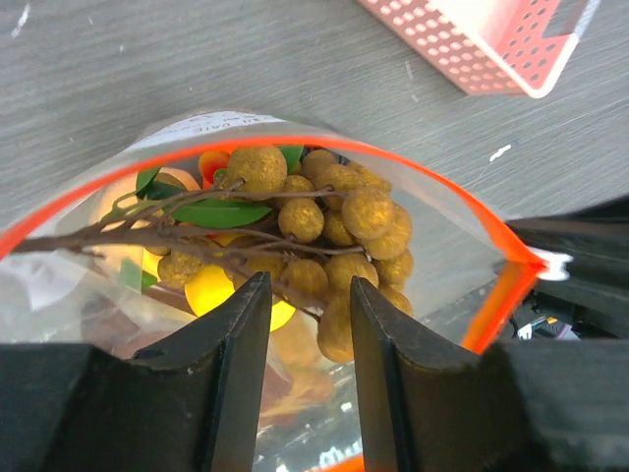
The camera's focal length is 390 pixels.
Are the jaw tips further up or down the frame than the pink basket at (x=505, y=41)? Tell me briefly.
The jaw tips are further down in the frame.
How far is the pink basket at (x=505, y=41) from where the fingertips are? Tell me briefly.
Something like 377 mm.
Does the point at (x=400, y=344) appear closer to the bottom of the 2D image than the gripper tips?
Yes.
